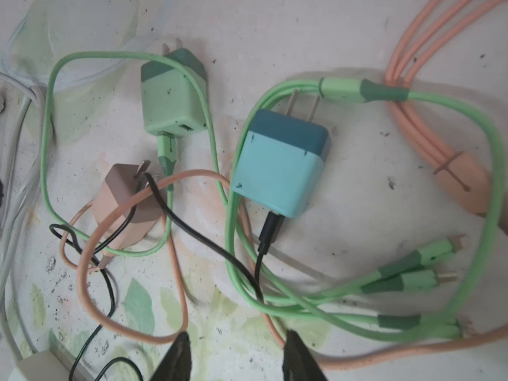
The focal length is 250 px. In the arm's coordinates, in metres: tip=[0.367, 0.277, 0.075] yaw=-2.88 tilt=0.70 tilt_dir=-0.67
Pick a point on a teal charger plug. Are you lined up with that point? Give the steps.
Teal charger plug: pixel (286, 143)
Where the gripper would land if lowered vertically: (277, 302)
Offset right in the picture ≈ 0.013 m
Offset up in the picture ≈ 0.080 m
Picture right, in the arm's axes = (cos(yaw), sin(yaw)) = (cos(-2.88), sin(-2.88)) = (-0.966, -0.259)
Picture up, in the arm's axes = (-sin(yaw), cos(yaw)) = (0.259, -0.966)
Move = offset right × picture right + offset up × picture up = 0.013 × (-0.966, -0.259) + 0.080 × (0.259, -0.966) = (0.008, -0.081) m
Target = tip + move = (0.367, 0.277) + (0.008, -0.081) = (0.375, 0.196) m
Length of the move = √(0.008² + (-0.081)²) = 0.081 m
Lined up (within 0.02 m)? 0.081 ≥ 0.02, so no
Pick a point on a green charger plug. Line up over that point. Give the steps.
Green charger plug: pixel (173, 111)
Where the gripper would land if lowered vertically: (277, 302)
Offset right in the picture ≈ -0.060 m
Offset up in the picture ≈ 0.110 m
Picture right, in the arm's axes = (cos(yaw), sin(yaw)) = (cos(-2.88), sin(-2.88)) = (-0.966, -0.259)
Picture up, in the arm's axes = (-sin(yaw), cos(yaw)) = (0.259, -0.966)
Move = offset right × picture right + offset up × picture up = -0.060 × (-0.966, -0.259) + 0.110 × (0.259, -0.966) = (0.086, -0.091) m
Target = tip + move = (0.367, 0.277) + (0.086, -0.091) = (0.453, 0.186) m
Length of the move = √(0.086² + (-0.091)²) = 0.125 m
Lined up to begin with (within 0.02 m)? 0.125 ≥ 0.02, so no
